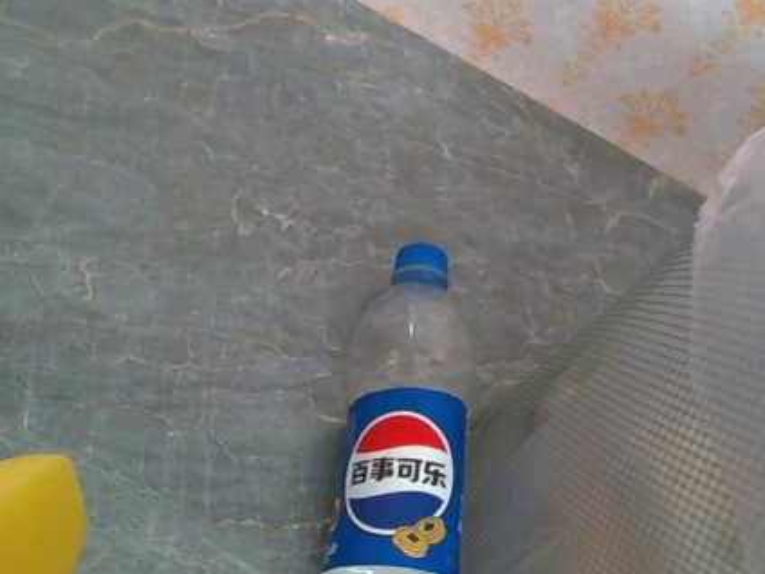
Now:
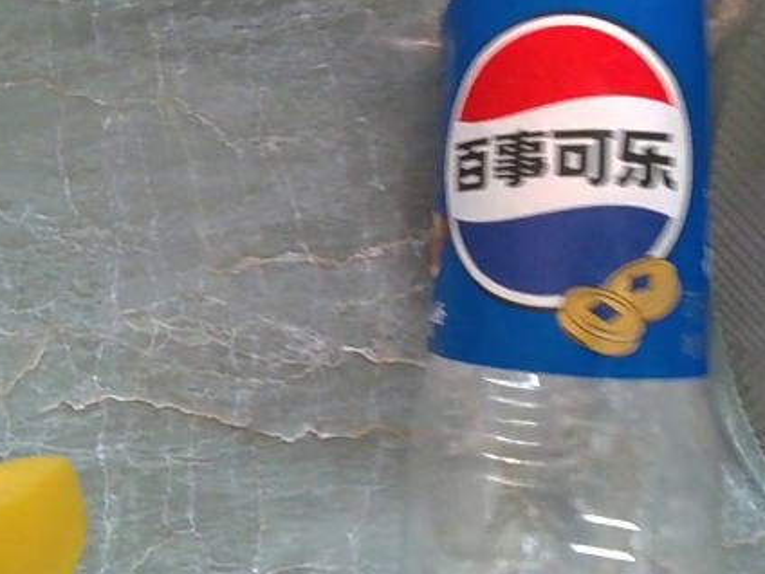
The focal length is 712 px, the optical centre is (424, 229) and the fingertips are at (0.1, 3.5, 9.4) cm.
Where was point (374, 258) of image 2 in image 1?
[294, 530]
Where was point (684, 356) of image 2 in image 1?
[447, 564]
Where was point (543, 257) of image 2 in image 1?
[388, 512]
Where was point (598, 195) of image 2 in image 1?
[413, 486]
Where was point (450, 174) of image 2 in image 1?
[348, 477]
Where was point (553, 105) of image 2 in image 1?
[398, 447]
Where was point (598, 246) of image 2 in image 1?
[412, 509]
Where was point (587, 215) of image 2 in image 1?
[408, 495]
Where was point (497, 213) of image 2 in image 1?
[369, 493]
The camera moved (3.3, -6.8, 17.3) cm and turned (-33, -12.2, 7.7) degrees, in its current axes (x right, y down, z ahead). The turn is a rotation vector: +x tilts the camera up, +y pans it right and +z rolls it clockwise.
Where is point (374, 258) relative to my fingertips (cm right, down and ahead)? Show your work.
Match in image 1: (294, 530)
Lens distortion: small
Corrected for the turn = (294, 530) rotated by (33, 12.2, -7.7) degrees = (465, 105)
Disparity in y = 105 - 258 = -153 px
Pixels from centre = 105 - 229 = -124 px
Depth = (focal length * move down - pixels from centre * move ahead) / disparity = (712 * (-6.8) - (-124) * 17.3) / (-153) = (-4841.6 - (-2145.2)) / (-153) = -2696.4 / (-153) = 17.6 cm
Right of the camera = (x - centre x) * depth / focal length = (374 - 424) * 17.6 / 712 = -1.2 cm
Down from the camera = (y - centre y) * depth / focal length = (258 - 229) * 17.6 / 712 = 0.7 cm
From the fingertips = (right, down, depth) - fingertips = (-1.2, 0.7, 17.6) - (0.1, 3.5, 9.4) = (-1.3, -2.8, 8.2) cm
Would closing now pinch that exact spot? no
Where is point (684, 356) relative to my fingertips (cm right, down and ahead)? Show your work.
Match in image 1: (447, 564)
Lens distortion: small
Corrected for the turn = (447, 564) rotated by (33, 12.2, -7.7) degrees = (613, 119)
Disparity in y = 119 - 356 = -237 px
Pixels from centre = 119 - 229 = -110 px
Depth = (focal length * move down - pixels from centre * move ahead) / disparity = (712 * (-6.8) - (-110) * 17.3) / (-237) = (-4841.6 - (-1903)) / (-237) = -2938.6 / (-237) = 12.4 cm
Right of the camera = (x - centre x) * depth / focal length = (684 - 424) * 12.4 / 712 = 4.5 cm
Down from the camera = (y - centre y) * depth / focal length = (356 - 229) * 12.4 / 712 = 2.2 cm
From the fingertips = (right, down, depth) - fingertips = (4.5, 2.2, 12.4) - (0.1, 3.5, 9.4) = (4.4, -1.3, 3.0) cm
Would closing now pinch that exact spot? no
